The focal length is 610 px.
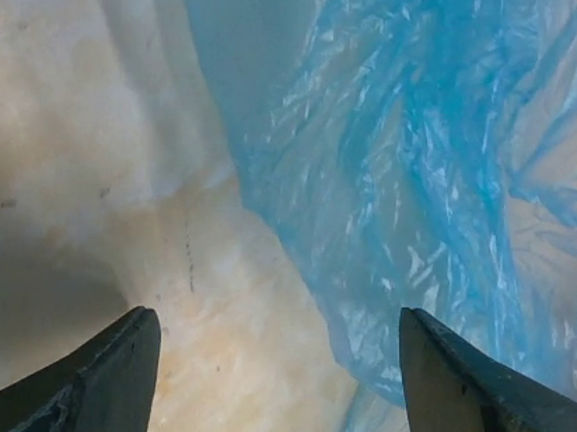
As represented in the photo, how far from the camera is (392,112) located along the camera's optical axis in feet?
0.678

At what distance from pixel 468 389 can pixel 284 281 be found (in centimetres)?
10.8

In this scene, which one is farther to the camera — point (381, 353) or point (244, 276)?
point (381, 353)

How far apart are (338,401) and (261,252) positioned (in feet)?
0.342

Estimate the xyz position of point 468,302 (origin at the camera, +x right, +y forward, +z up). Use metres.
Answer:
(0.075, 0.253, -0.037)

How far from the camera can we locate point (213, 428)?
0.644 feet

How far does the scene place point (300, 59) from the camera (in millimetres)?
173

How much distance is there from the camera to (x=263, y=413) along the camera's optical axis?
8.55 inches

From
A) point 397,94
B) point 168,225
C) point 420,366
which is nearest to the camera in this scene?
point 420,366

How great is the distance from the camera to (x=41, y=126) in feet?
0.397

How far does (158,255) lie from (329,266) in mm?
77

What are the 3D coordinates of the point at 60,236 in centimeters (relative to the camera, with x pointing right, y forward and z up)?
(-5.0, 13.2, -0.5)

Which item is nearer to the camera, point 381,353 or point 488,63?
point 488,63

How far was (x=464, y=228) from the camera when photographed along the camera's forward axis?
240 millimetres

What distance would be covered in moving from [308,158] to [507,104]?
0.099 metres

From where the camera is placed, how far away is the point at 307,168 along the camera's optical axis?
189mm

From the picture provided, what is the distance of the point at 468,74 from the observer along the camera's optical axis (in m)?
0.220

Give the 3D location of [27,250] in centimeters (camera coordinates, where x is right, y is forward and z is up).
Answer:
(-5.5, 12.6, -0.7)

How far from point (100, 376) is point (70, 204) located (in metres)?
0.044

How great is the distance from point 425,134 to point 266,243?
0.240 ft

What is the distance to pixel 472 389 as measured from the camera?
9.8 centimetres

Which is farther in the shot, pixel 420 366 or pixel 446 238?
pixel 446 238

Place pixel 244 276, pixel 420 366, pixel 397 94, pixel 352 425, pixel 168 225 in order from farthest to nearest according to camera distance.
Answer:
pixel 352 425 > pixel 397 94 > pixel 244 276 > pixel 168 225 > pixel 420 366
